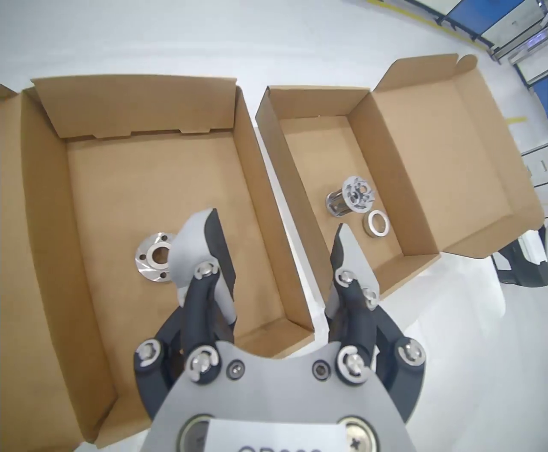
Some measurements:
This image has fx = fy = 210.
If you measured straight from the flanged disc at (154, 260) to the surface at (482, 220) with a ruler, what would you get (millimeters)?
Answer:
Somewhere around 551mm.
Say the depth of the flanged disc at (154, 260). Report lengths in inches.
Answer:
Depth: 9.2in.
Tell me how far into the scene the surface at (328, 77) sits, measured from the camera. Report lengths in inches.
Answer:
Close to 17.2in.
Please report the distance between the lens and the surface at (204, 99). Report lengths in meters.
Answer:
Its depth is about 0.253m.
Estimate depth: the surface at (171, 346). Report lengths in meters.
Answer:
The camera is 0.079m from the surface at (171, 346).
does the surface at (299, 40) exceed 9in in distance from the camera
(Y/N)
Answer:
Y.
